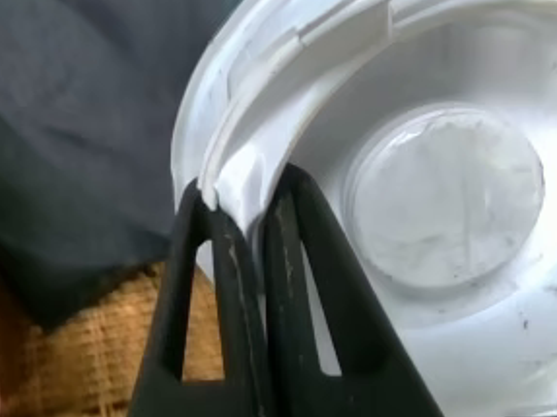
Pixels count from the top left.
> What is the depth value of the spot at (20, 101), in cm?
About 17.0cm from the camera.
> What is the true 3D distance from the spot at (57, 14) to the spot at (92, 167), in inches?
1.8in
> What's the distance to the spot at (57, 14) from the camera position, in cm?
Close to 16.7cm.
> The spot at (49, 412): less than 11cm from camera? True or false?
false
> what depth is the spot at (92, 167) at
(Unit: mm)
Maybe 184mm.
